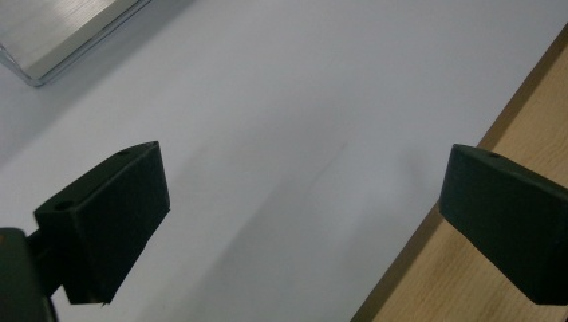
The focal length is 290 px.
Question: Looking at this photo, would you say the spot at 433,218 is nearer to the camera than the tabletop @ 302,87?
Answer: yep

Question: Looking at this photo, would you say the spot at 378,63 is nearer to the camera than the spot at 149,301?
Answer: nope

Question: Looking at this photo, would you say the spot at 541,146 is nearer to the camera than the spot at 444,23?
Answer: yep

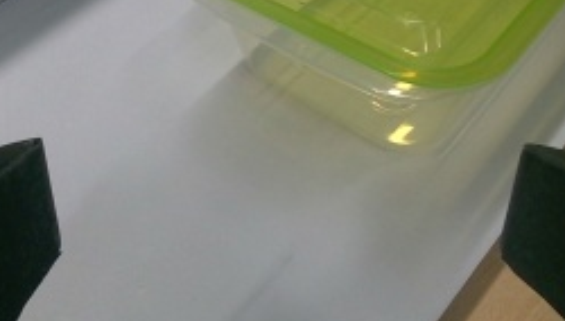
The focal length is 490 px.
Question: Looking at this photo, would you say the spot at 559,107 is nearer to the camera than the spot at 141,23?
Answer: yep

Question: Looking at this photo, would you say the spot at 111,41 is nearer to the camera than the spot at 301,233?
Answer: nope

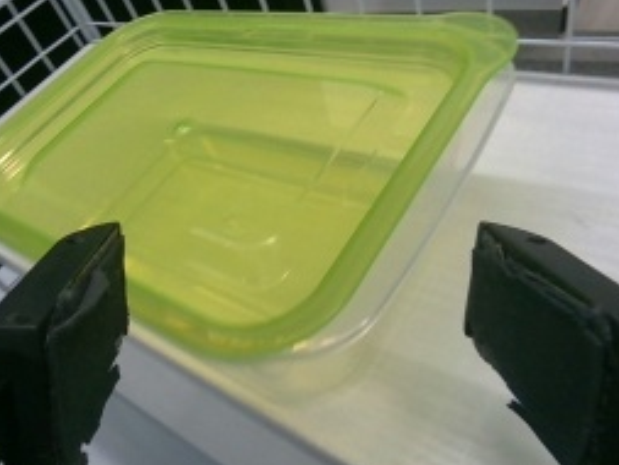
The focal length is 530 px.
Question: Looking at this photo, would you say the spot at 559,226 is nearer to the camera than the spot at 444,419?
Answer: nope

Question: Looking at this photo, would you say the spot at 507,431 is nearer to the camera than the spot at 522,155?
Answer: yep

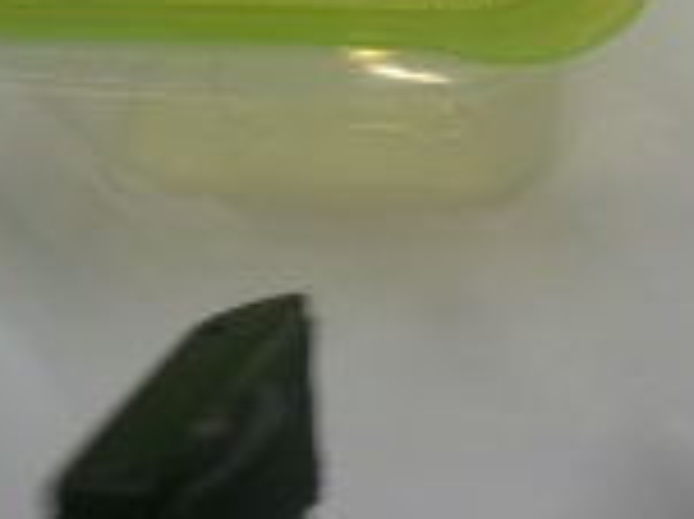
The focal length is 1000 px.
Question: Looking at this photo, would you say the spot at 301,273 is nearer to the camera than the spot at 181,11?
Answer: nope

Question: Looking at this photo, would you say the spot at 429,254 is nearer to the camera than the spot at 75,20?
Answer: nope

